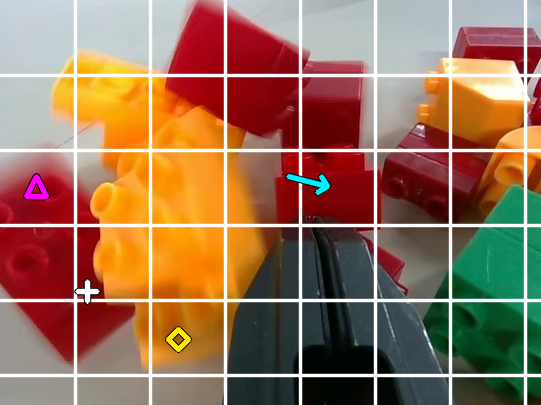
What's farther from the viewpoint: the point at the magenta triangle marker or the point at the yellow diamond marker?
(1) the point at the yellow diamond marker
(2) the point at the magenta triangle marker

2

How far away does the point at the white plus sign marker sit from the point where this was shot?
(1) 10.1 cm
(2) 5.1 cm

1

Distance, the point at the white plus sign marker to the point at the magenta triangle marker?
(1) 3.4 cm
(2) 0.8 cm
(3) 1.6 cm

1

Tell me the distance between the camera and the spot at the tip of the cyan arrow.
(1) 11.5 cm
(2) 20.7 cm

1

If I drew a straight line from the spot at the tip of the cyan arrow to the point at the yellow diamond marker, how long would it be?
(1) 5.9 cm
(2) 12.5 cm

1

